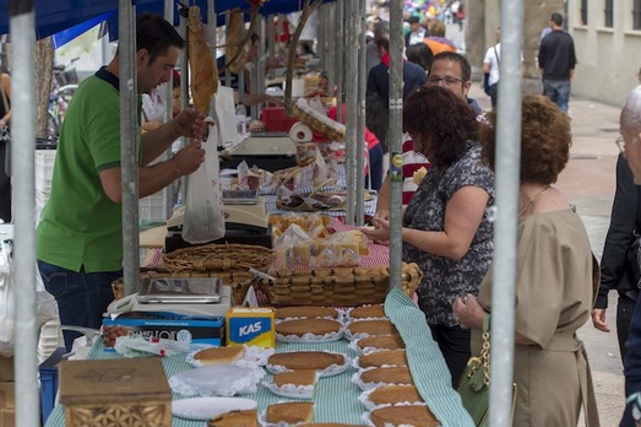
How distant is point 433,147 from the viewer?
4.57 meters

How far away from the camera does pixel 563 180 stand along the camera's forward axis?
15.8 meters

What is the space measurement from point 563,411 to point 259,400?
0.99 m

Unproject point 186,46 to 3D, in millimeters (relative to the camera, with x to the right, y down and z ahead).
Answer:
(-601, -753, 5678)

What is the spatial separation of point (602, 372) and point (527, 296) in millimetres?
3891

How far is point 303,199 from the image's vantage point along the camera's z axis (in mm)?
7306

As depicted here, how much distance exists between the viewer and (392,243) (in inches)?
181

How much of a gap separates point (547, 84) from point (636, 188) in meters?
16.7

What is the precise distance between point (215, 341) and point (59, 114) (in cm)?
1460

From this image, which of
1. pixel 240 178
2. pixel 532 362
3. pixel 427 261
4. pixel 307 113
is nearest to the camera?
pixel 532 362

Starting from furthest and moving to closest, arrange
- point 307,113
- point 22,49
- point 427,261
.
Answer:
point 307,113 → point 427,261 → point 22,49

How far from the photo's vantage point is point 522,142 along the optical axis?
12.3 feet

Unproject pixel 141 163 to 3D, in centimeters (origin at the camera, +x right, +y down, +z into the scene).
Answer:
(-74, -20, 517)

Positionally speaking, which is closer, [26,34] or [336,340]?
[26,34]

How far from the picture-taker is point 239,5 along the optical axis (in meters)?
10.1

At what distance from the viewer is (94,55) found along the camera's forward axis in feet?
59.9

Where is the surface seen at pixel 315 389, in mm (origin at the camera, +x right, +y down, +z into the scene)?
(-14, 502, 3576)

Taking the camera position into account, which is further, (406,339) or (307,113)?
(307,113)

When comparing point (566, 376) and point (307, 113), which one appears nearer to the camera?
point (566, 376)

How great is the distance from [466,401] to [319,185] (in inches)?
154

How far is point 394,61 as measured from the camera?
4.49 metres

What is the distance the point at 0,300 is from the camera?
6.38 m

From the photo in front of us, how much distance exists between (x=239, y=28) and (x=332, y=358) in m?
3.98
